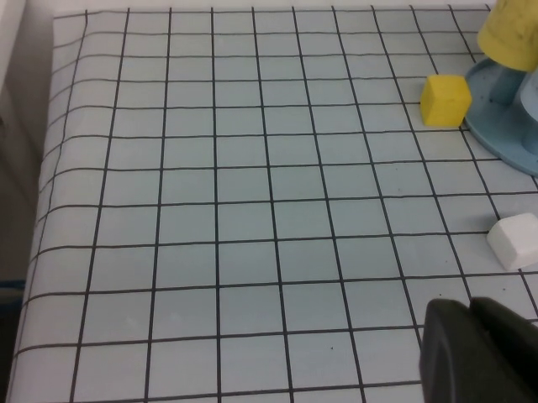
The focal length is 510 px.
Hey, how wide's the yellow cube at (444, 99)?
54 mm
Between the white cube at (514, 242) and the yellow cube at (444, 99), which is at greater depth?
the yellow cube
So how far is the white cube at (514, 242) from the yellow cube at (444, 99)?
172 mm
